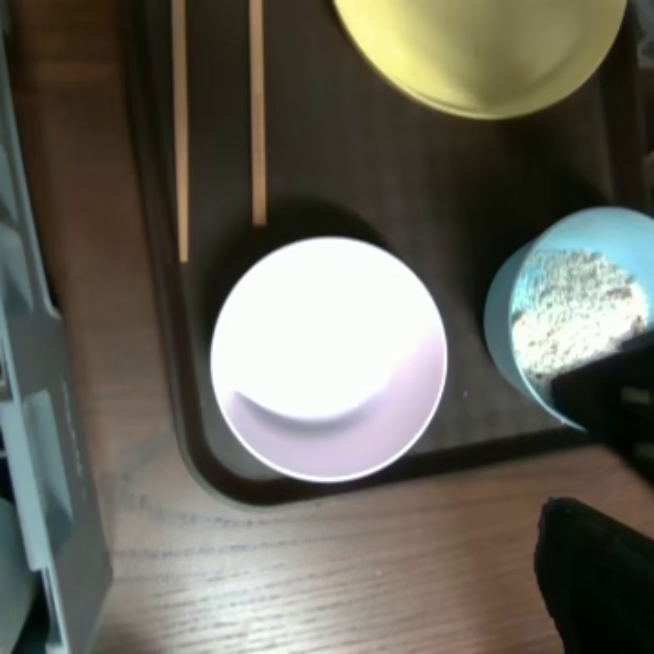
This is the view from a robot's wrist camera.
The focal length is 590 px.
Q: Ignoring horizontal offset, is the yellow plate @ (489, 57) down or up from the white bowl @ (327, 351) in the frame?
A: Up.
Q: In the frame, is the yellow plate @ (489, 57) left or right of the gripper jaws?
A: Right.
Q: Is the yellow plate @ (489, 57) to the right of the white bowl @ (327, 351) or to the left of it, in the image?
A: Right.
